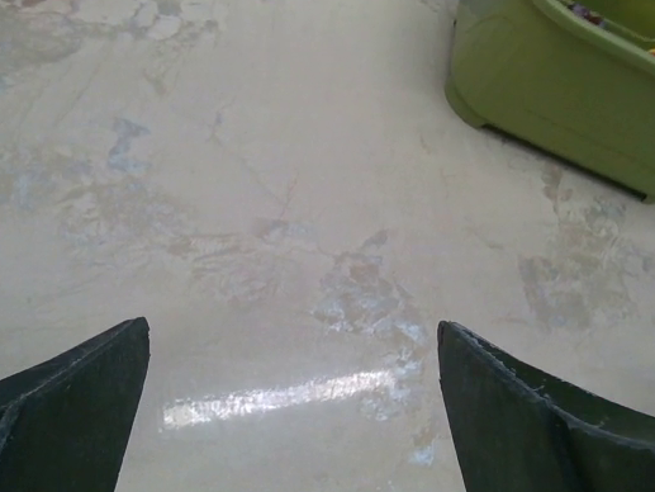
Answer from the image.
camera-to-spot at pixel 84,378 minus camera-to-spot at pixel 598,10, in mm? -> -563
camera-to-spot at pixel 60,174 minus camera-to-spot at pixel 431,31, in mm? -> -248
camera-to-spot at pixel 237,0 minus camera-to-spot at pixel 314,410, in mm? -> 174
